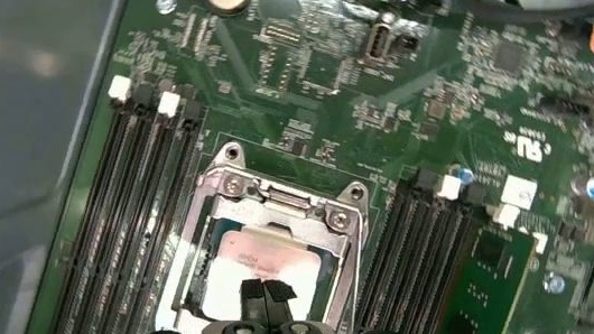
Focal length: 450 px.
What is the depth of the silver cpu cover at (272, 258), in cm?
19.3
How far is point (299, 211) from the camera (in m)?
0.19
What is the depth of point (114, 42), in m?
0.19
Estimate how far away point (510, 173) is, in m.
0.19
